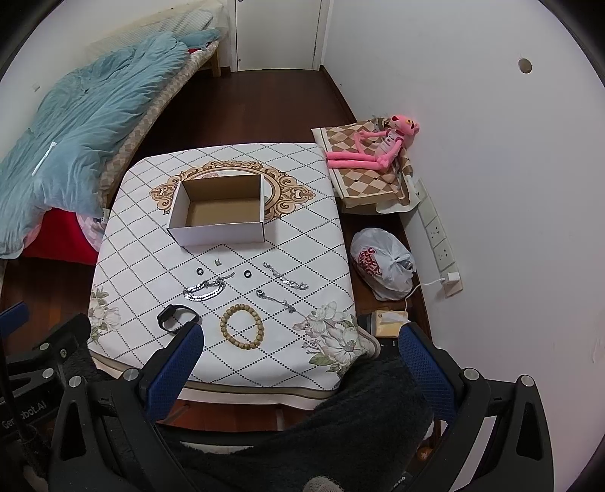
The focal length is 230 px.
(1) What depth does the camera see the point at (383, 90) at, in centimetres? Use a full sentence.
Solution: In this image, the depth of the point at (383, 90) is roughly 91.2 cm.
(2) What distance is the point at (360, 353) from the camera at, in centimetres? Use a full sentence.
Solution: From the lens, the point at (360, 353) is about 38.8 cm away.
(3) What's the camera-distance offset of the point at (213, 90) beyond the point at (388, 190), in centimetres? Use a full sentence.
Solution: The camera's distance to the point at (213, 90) is greater than its distance to the point at (388, 190) by 74.6 cm.
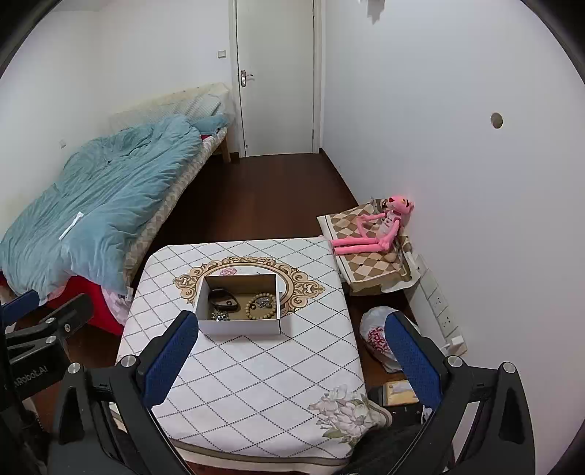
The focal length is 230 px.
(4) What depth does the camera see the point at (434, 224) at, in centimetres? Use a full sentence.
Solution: In this image, the depth of the point at (434, 224) is roughly 71.5 cm.
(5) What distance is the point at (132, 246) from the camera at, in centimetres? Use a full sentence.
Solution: From the lens, the point at (132, 246) is about 68.8 cm away.
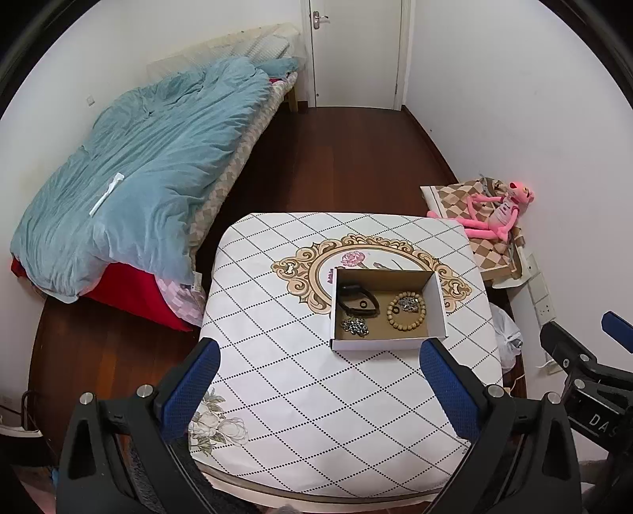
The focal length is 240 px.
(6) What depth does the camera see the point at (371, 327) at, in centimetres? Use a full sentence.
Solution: In this image, the depth of the point at (371, 327) is roughly 41.2 cm.
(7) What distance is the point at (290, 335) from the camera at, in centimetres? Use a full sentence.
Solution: From the lens, the point at (290, 335) is about 41.3 cm away.
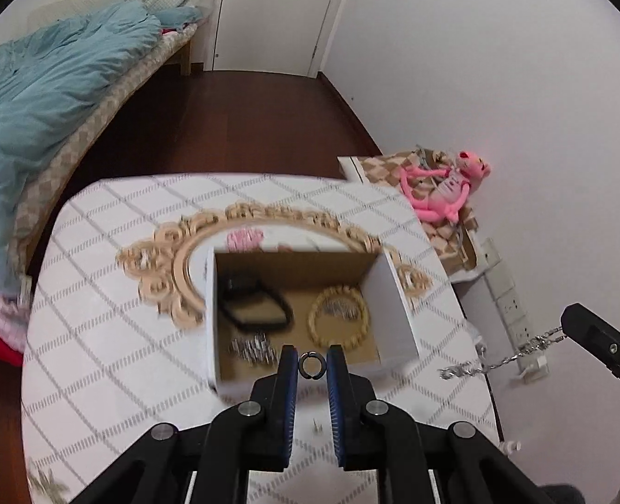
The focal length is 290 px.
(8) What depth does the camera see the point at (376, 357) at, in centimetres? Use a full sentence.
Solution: In this image, the depth of the point at (376, 357) is roughly 29.4 cm.
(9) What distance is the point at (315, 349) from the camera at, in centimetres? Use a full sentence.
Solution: From the lens, the point at (315, 349) is about 28.5 cm away.
